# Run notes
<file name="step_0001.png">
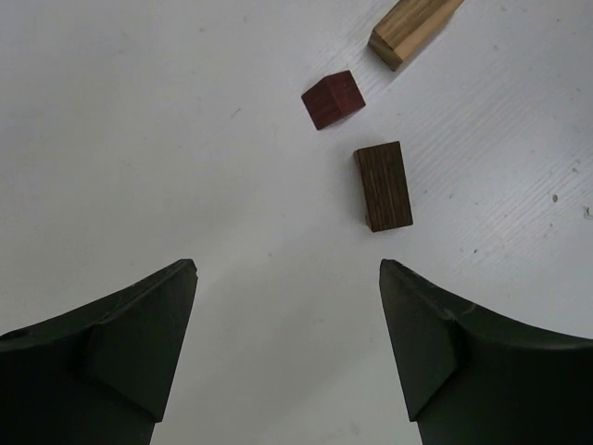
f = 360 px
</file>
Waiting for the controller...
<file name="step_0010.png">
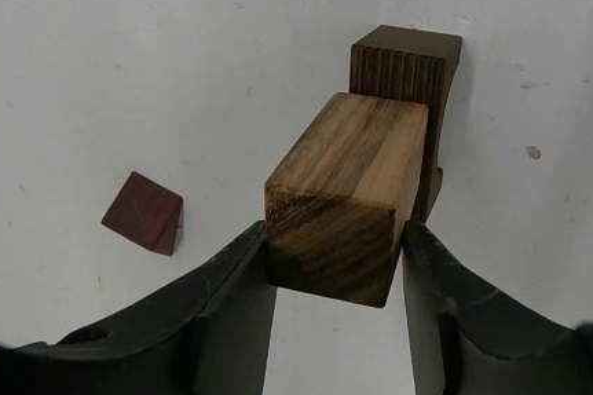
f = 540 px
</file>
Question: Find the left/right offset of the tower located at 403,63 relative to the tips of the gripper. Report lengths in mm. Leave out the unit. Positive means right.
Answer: +19

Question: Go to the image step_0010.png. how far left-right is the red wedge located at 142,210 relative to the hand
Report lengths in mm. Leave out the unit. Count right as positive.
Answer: -97

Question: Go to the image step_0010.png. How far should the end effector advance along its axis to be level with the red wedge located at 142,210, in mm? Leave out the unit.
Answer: 66

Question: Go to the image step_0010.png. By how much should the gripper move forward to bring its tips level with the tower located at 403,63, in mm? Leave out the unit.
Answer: 44

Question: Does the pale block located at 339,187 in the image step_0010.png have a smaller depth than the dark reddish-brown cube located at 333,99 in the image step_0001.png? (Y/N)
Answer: Y

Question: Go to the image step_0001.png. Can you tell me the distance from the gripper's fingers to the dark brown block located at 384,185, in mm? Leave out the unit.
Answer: 130

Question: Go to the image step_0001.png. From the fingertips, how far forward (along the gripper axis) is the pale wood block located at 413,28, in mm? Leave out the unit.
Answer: 167

